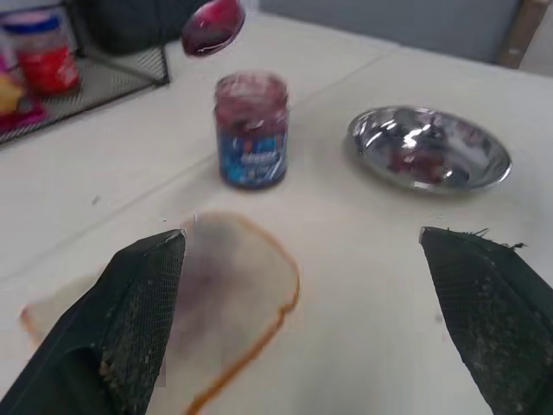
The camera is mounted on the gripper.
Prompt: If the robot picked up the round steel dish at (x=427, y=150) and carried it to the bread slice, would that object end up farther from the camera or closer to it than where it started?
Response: Closer.

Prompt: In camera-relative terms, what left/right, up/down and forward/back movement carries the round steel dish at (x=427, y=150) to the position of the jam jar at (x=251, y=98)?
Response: 16.5 centimeters left / 2.2 centimeters up / 8.7 centimeters back.

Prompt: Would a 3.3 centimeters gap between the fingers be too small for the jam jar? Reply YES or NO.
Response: YES.

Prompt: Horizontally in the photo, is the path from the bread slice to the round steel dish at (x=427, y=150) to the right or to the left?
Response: Right.

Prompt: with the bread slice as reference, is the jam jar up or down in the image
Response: Up.

